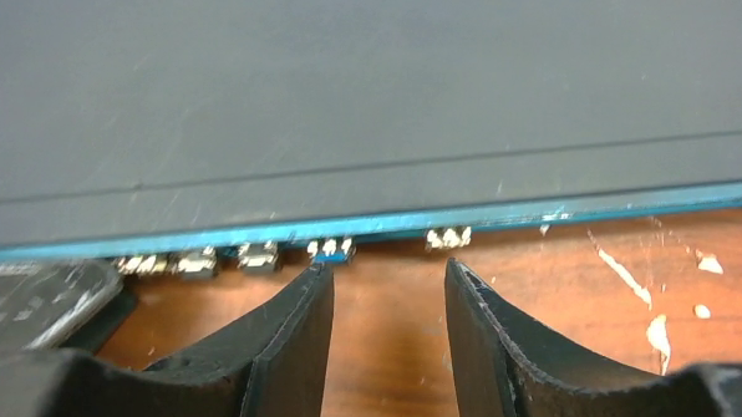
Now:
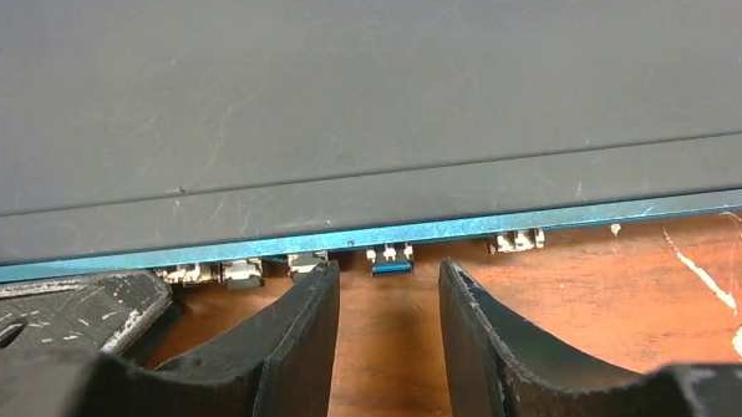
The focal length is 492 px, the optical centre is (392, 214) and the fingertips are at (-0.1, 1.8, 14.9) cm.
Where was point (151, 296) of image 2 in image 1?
[101, 283]
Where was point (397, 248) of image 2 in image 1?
[337, 242]
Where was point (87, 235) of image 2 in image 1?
[47, 225]
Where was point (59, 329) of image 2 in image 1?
[10, 310]
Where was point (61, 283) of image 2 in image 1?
[16, 268]
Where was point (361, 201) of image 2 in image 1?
[303, 197]
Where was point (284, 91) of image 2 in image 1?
[237, 97]
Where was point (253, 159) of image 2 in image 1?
[206, 158]
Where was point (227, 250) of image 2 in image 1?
[178, 241]
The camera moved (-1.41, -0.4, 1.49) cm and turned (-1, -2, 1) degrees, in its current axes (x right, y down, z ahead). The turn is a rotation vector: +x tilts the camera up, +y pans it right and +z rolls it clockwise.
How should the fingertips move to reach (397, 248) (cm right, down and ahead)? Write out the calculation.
Match in image 1: (337, 242)
Lens distortion: small
Corrected for the turn = (337, 242) rotated by (1, 2, -1) degrees = (355, 234)
Shift in x = 355 - 397 = -42 px
Pixels from centre = 355 - 392 = -37 px
Depth = (focal length * move right - pixels from centre * move ahead) / shift = (492 * (-1.41) - (-37) * 1.49) / (-42) = (-693.72 - (-55.13)) / (-42) = -638.59 / (-42) = 15.2 cm
Right of the camera = (x - centre x) * depth / focal length = (397 - 392) * 15.2 / 492 = 0.2 cm
Down from the camera = (y - centre y) * depth / focal length = (248 - 214) * 15.2 / 492 = 1.1 cm
Offset = (right, down, depth) - fingertips = (0.2, 1.1, 15.2) - (-0.1, 1.8, 14.9) = (0.3, -0.7, 0.3) cm
Between the fingers? maybe
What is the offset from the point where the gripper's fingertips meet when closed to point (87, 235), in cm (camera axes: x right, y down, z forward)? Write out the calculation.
Match in image 1: (47, 225)
Lens distortion: small
Corrected for the turn = (47, 225) rotated by (1, 2, -1) degrees = (72, 222)
Shift in x = 72 - 87 = -15 px
Pixels from centre = 72 - 392 = -320 px
Depth = (focal length * move right - pixels from centre * move ahead) / shift = (492 * (-1.41) - (-320) * 1.49) / (-15) = (-693.72 - (-476.8)) / (-15) = -216.92 / (-15) = 14.5 cm
Right of the camera = (x - centre x) * depth / focal length = (87 - 392) * 14.5 / 492 = -9.0 cm
Down from the camera = (y - centre y) * depth / focal length = (235 - 214) * 14.5 / 492 = 0.6 cm
Offset = (right, down, depth) - fingertips = (-9.0, 0.6, 14.5) - (-0.1, 1.8, 14.9) = (-8.9, -1.2, -0.4) cm
Between the fingers? no
